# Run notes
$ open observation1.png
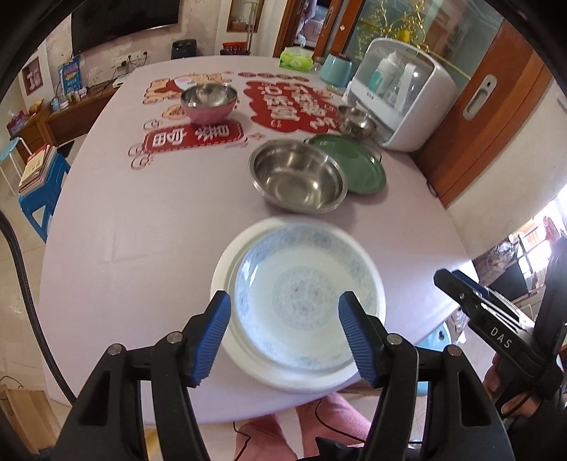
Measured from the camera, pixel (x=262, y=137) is 16 in away.
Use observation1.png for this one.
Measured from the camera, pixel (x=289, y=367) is 8 in away.
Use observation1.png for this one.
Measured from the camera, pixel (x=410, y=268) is 13 in away.
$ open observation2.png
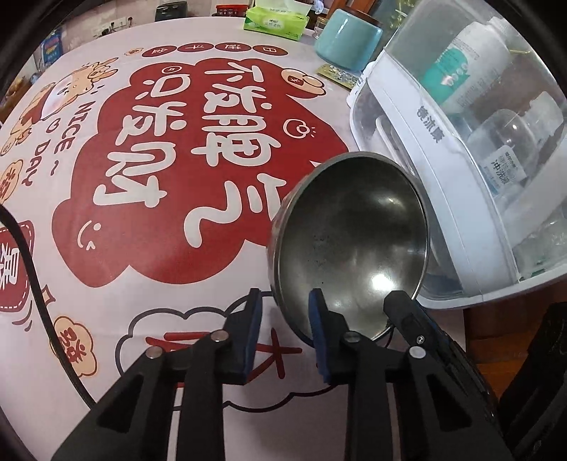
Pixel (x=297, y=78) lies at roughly 10 in from the camera.
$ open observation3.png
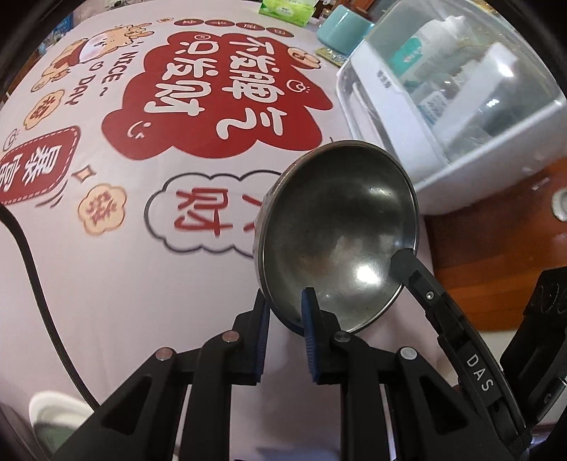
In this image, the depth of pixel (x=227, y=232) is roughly 7 in.
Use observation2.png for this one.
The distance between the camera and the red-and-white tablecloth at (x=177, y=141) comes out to 7 in.
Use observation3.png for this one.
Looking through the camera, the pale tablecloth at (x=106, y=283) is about 5 in away.
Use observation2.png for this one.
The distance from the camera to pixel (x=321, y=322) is 3 in.
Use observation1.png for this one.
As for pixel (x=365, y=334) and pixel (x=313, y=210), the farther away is pixel (x=313, y=210).
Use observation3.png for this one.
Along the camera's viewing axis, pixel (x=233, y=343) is 3 in out.
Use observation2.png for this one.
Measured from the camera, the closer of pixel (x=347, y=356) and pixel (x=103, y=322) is pixel (x=347, y=356).
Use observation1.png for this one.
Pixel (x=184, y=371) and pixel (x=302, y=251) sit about 10 in from each other.
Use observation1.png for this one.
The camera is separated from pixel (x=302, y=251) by 12 in.
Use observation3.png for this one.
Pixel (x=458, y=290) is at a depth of 9 in.
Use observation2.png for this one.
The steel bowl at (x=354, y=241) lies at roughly 5 in from the camera.
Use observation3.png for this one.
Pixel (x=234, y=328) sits 3 in from the camera.
